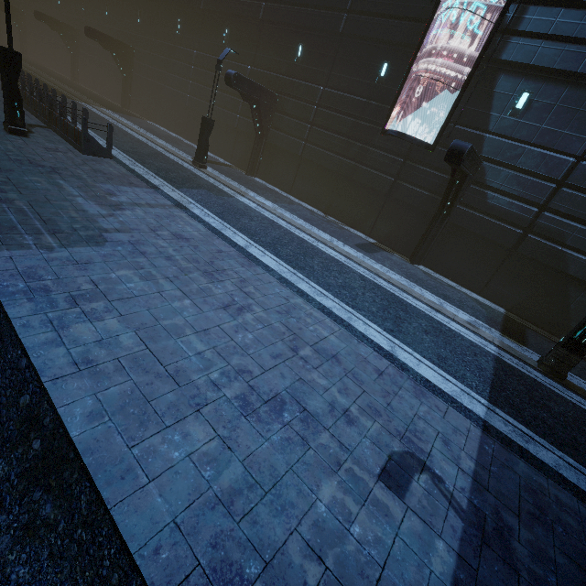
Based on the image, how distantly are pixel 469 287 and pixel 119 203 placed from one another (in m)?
14.2

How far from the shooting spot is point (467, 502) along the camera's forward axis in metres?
3.86

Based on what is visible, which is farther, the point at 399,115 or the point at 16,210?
the point at 399,115

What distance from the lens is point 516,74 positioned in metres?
11.3

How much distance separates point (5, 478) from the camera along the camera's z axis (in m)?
3.02

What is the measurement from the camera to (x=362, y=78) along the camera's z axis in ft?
48.4

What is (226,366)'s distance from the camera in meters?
4.43

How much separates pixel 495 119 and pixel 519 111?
77 centimetres

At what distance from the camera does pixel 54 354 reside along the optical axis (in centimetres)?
363

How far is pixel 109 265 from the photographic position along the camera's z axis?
5.59 meters

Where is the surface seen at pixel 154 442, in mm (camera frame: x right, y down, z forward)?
(-1493, 1612, 3154)

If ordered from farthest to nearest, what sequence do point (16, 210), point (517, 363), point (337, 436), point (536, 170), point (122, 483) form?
point (536, 170) > point (517, 363) > point (16, 210) > point (337, 436) > point (122, 483)

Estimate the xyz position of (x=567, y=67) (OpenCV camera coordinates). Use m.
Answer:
(9.67, -7.96, 10.33)

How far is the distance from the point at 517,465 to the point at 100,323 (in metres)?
6.92

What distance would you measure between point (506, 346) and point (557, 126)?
8.66 meters

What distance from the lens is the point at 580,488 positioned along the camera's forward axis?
482 centimetres

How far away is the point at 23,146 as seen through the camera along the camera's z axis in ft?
31.2

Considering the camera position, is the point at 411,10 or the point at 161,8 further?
the point at 161,8

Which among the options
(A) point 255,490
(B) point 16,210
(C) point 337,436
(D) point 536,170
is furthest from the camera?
(D) point 536,170

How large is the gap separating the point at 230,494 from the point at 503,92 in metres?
16.0

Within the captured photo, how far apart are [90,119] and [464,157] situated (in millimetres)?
20024

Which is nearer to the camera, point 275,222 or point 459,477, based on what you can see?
point 459,477

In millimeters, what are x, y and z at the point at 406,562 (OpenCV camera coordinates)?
(1168, 2763, 3002)
